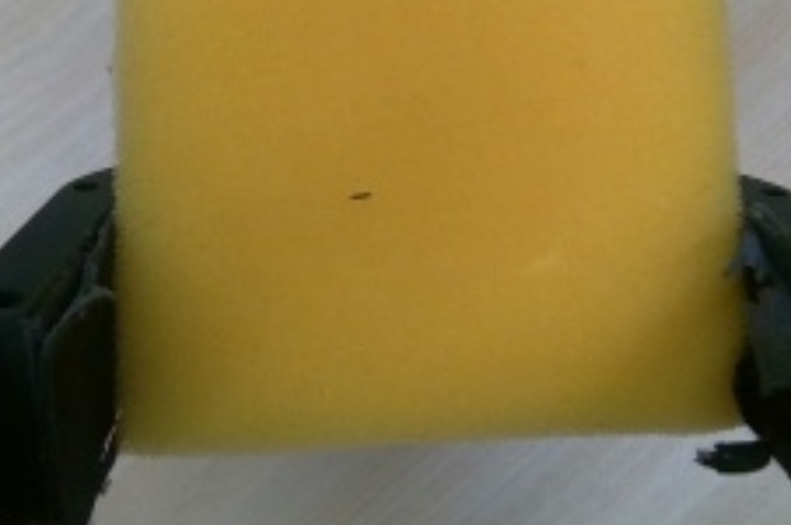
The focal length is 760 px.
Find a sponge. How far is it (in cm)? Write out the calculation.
Pixel: (428, 225)
Opposite edges: (117, 103), (729, 103)
Size in pixels = 729 - 117 = 612 px
Real size: about 6.7 cm
Depth = focal length * real size / size in pixels = 760 * 6.7 / 612 = 8.3 cm
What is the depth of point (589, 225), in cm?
7.9
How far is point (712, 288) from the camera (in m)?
0.08
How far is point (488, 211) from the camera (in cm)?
7.9
